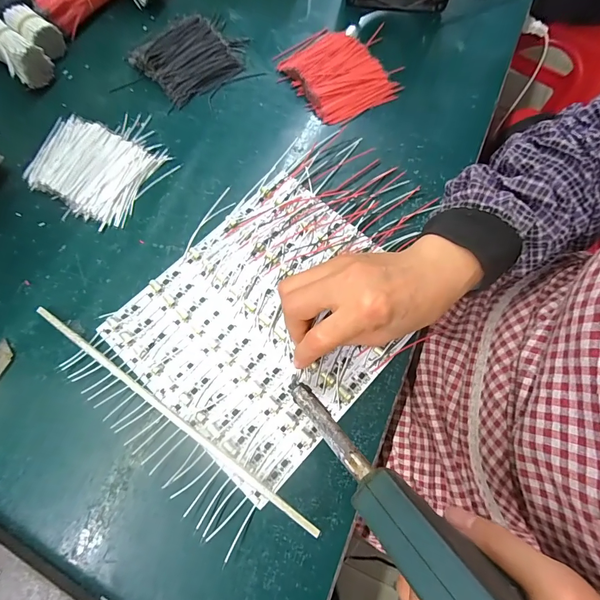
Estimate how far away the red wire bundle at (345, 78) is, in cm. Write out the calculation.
Edges: (311, 37), (370, 109)
Physical span ≈ 10.3 cm
Span in the image = √((370 − 311)² + (109 − 37)²) = 93 px
Focal length ≈ 350 px
Distance = focal length × physical span / span in the image = 350 × 10.3 / 93 = 38.8 cm
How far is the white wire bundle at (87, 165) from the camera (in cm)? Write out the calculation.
Edges: (147, 118), (82, 219)
Physical span ≈ 11.8 cm
Span in the image = √((147 − 82)² + (219 − 118)²) = 120 px
Distance = focal length × physical span / span in the image = 350 × 11.8 / 120 = 34.4 cm
